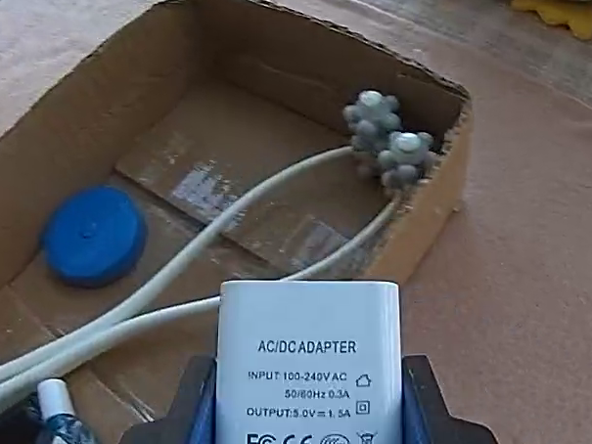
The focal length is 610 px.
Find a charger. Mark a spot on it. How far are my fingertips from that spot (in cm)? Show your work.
Where the fingertips would meet: pixel (312, 385), depth ≈ 12.9 cm
Charger: pixel (306, 399), depth ≈ 10.6 cm
Ahead = object depth - fingertip depth = 10.6 - 12.9 = -2.3 cm
Right of the fingertips ≈ -0.1 cm
Down from the fingertips ≈ -0.4 cm
Distance = √(ahead² + right² + down²) = √((-2.3)² + (-0.1)² + (-0.4)²) = 2.3 cm
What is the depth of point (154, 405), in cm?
23.4
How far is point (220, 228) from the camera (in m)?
0.26
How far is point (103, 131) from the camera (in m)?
0.29
